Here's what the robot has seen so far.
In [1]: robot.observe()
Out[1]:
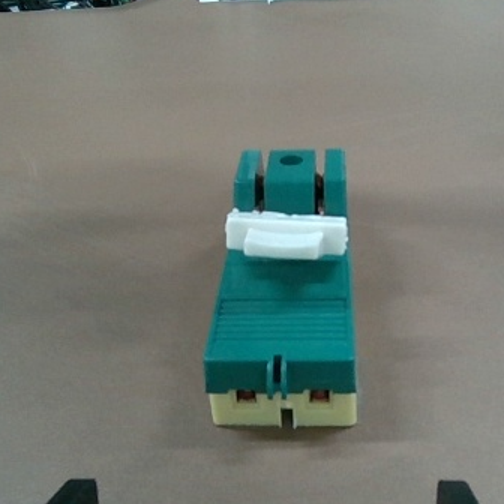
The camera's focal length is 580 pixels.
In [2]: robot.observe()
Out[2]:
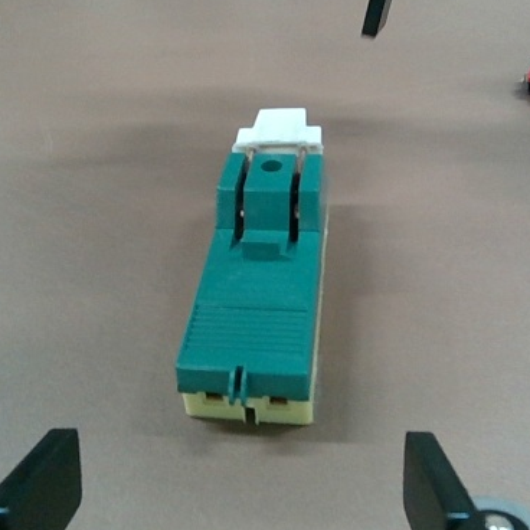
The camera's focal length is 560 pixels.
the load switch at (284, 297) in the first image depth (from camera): 18.1 cm.
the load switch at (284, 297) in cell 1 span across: 4.2 cm.
